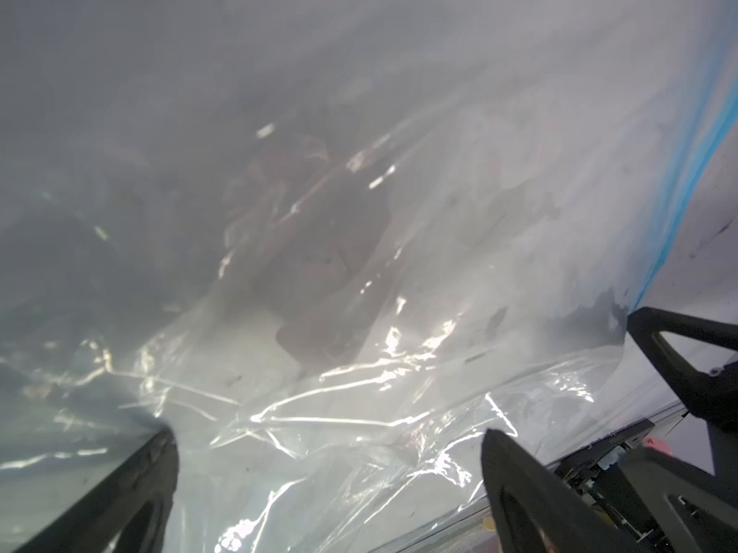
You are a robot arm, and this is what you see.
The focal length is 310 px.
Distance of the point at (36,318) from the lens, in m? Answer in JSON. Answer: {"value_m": 0.057}
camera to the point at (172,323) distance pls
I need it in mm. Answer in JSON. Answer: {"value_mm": 73}
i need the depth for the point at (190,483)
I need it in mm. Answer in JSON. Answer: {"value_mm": 103}
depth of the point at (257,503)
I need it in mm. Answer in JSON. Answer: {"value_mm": 130}
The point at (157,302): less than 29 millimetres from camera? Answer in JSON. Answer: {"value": false}
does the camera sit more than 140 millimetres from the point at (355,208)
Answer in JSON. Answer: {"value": false}
